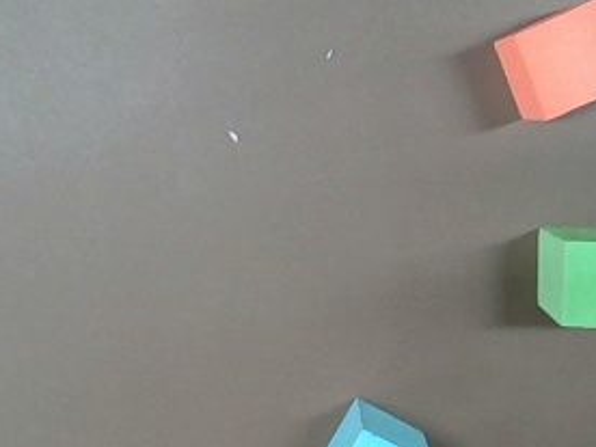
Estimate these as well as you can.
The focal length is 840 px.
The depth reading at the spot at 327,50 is 604 millimeters.
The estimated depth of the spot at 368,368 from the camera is 638 millimeters.
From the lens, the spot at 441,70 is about 607 millimeters away.
